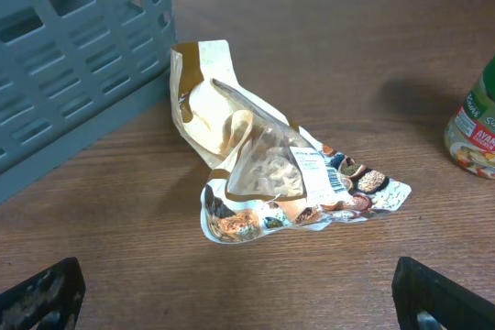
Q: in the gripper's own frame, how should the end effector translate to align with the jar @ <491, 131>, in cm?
right 16.3, up 1.1

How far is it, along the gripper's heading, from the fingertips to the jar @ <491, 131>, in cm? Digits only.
11.3

